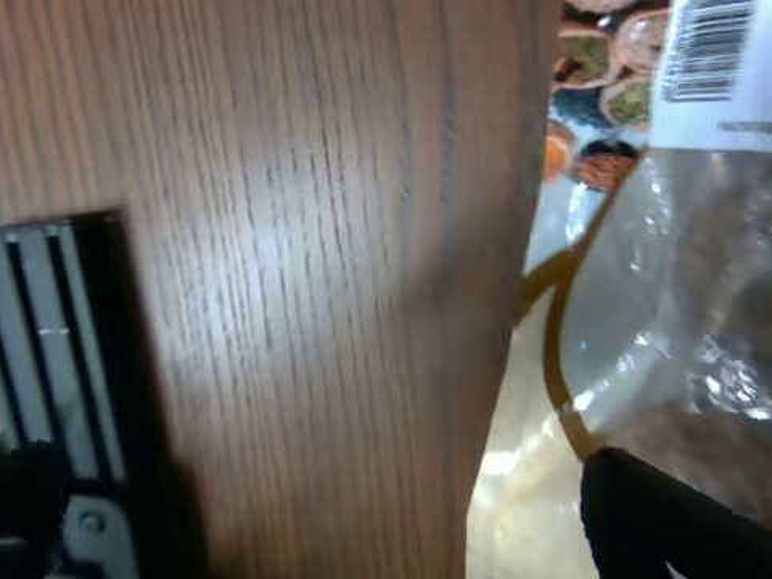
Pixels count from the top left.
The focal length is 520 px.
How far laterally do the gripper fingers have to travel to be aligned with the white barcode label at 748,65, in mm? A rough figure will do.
101 to the right
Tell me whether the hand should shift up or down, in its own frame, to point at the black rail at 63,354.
down
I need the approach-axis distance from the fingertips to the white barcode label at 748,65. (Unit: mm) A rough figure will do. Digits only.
62
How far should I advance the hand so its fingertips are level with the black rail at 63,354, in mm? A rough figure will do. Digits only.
96
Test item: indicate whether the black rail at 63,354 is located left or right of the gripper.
left
